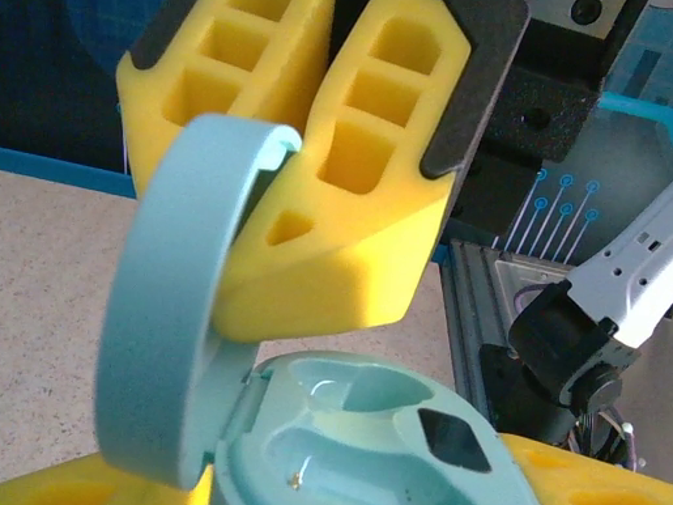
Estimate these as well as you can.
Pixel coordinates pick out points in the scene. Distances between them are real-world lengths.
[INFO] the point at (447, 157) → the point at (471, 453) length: 40 millimetres
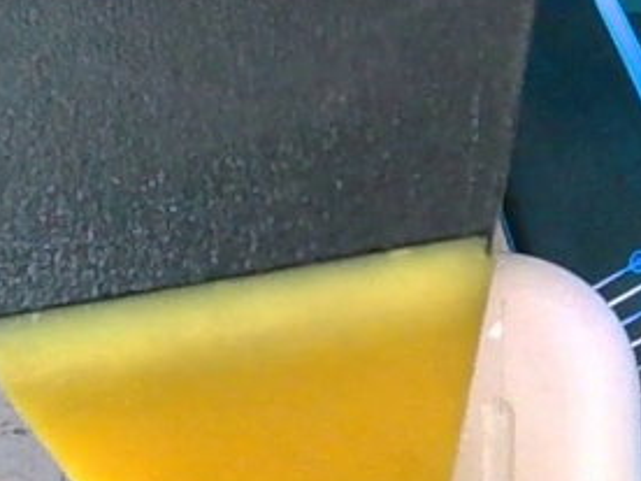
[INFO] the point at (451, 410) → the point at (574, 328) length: 27 millimetres
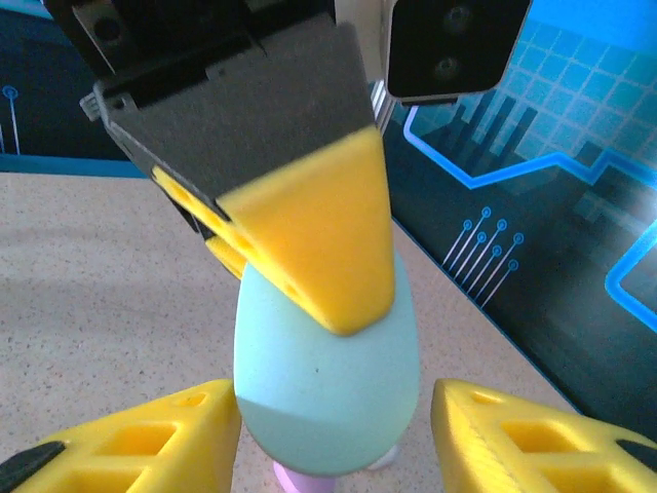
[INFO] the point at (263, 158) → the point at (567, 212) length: 605 millimetres
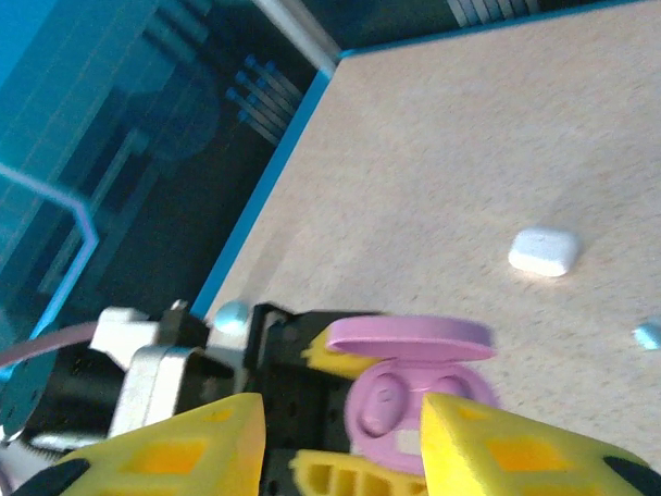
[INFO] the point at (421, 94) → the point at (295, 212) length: 276 millimetres
